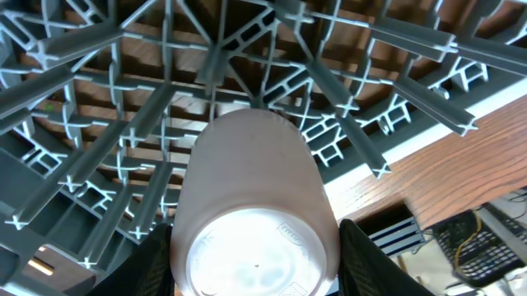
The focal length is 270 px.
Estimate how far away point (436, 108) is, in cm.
17.2
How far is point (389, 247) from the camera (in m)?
0.325
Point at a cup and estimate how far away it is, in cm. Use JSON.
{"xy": [251, 206], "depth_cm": 7.2}
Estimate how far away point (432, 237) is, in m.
1.546
